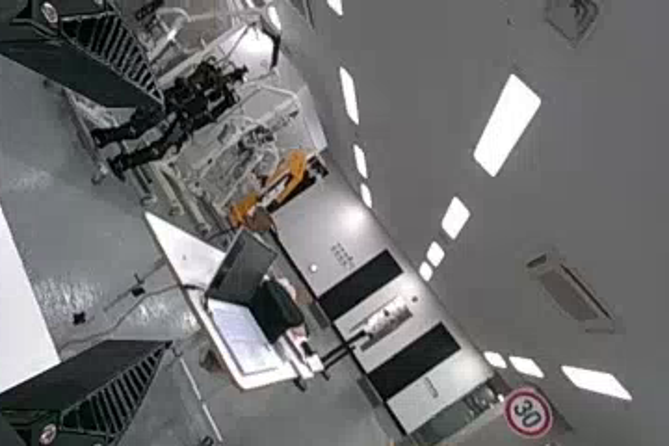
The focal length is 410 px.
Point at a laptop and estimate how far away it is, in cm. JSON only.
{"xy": [249, 257], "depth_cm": 130.4}
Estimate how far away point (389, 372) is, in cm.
889.1
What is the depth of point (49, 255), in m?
1.92
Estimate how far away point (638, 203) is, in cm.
242.3
